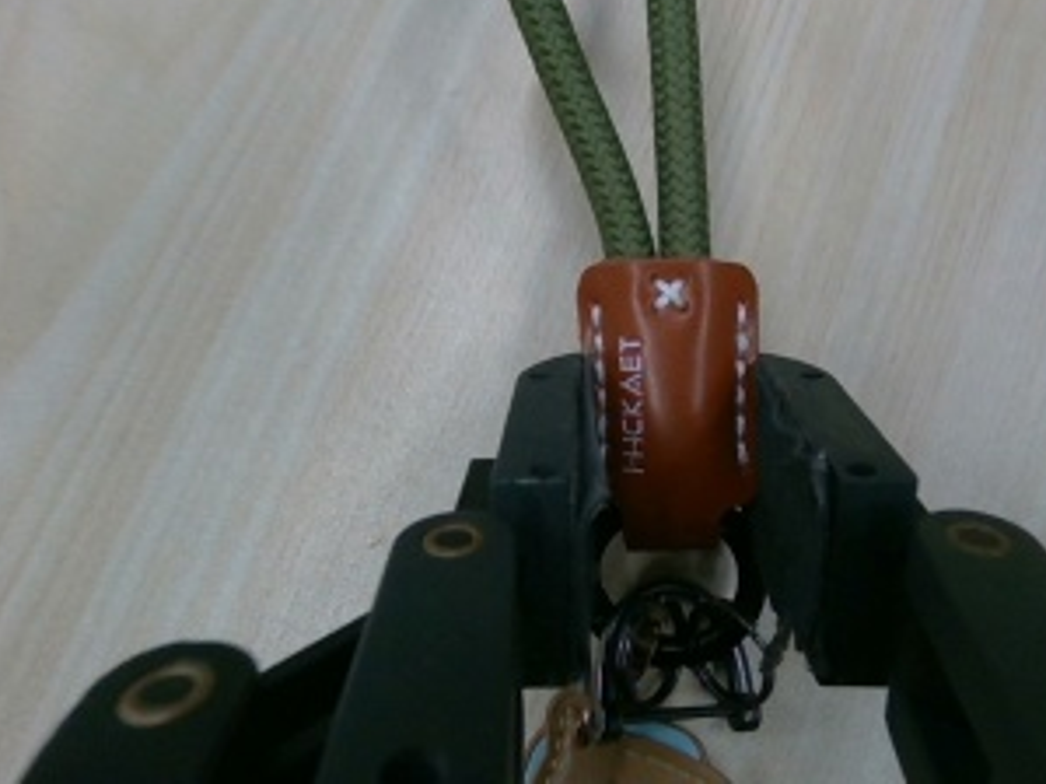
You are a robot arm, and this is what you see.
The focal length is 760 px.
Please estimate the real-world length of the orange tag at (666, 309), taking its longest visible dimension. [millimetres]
37 mm
